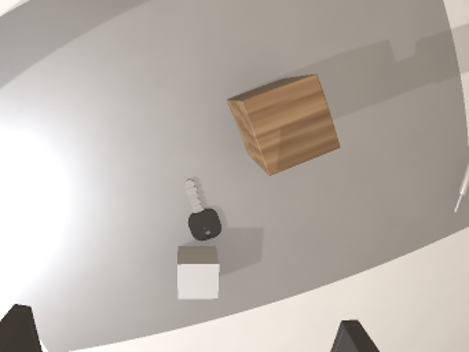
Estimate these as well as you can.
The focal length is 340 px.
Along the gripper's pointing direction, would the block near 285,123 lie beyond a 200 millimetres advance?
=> No
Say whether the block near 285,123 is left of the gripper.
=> No
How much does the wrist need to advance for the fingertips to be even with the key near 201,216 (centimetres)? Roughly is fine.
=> About 14 centimetres along the axis.
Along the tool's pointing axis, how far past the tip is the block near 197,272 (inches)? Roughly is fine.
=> 5 inches more.
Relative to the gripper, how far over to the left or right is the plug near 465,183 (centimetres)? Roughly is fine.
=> Probably 24 centimetres right.
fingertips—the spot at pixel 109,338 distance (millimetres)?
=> Around 207 millimetres to the spot at pixel 109,338.
